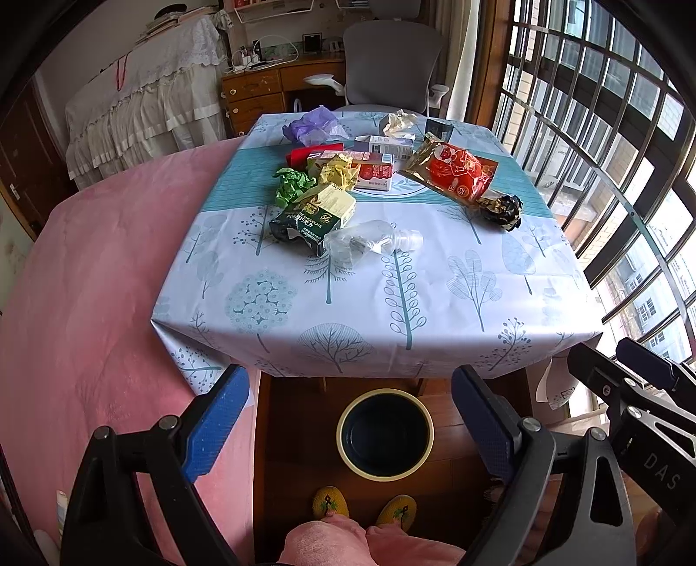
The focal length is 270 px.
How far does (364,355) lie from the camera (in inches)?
11.97

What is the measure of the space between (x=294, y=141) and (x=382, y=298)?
400mm

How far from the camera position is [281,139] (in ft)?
1.766

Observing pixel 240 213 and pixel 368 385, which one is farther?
pixel 368 385

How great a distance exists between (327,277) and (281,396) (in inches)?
27.30

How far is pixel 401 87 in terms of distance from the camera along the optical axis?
0.992 meters

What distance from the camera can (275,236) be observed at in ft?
1.160

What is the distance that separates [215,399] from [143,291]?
0.587m

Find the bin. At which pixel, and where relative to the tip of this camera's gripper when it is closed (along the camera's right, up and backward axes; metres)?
(386, 436), offset (0.122, -0.407, -0.618)

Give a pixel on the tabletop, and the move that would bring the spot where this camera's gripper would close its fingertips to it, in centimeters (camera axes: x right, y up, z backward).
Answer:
(434, 305), offset (10.1, 2.2, -16.7)

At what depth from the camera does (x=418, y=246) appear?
337mm

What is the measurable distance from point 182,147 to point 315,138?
1398 millimetres

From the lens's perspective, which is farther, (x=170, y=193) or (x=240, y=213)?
(x=170, y=193)

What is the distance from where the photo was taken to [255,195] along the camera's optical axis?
0.421 m

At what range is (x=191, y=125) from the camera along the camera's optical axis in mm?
1150

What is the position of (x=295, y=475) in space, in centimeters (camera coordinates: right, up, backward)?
(-17.0, -59.3, -72.3)

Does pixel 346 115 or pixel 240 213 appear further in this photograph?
pixel 346 115

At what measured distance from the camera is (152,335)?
1.417ft

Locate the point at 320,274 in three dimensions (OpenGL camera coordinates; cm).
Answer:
(-3.2, 2.4, -32.5)
